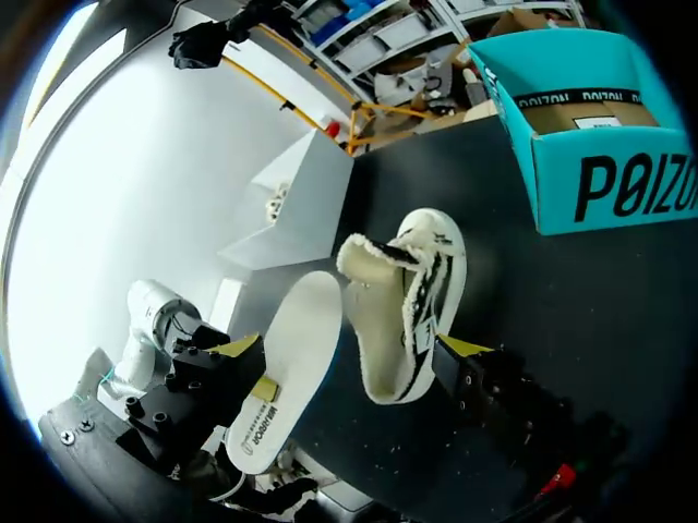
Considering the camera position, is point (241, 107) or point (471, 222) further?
point (241, 107)

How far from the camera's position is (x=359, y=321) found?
0.849 ft

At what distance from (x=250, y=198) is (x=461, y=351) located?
2.638 ft

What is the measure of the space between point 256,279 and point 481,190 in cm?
65.1

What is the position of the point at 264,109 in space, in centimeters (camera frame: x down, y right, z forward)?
(-132.7, -76.2, 162.2)

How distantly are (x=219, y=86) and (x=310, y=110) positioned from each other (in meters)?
0.996

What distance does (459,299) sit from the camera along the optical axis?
25.9cm

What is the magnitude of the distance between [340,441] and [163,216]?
1.558m

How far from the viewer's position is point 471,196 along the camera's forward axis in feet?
1.012

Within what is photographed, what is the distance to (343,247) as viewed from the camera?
0.801 feet

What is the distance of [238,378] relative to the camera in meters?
0.080

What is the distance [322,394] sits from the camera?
0.339m

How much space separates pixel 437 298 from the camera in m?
0.238

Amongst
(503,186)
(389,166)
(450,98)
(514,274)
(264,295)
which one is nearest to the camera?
(514,274)

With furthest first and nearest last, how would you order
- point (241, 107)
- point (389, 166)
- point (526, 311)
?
point (241, 107), point (389, 166), point (526, 311)

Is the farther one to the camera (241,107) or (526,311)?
(241,107)

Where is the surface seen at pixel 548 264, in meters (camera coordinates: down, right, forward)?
(0.006, 0.233, 0.198)

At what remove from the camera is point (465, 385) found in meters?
0.067

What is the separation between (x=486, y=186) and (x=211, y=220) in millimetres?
1588

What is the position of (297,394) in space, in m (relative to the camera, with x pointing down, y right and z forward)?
(0.122, -0.048, 0.179)

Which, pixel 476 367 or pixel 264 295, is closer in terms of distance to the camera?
pixel 476 367

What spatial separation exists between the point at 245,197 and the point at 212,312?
1.033 metres

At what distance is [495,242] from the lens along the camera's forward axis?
0.849 ft
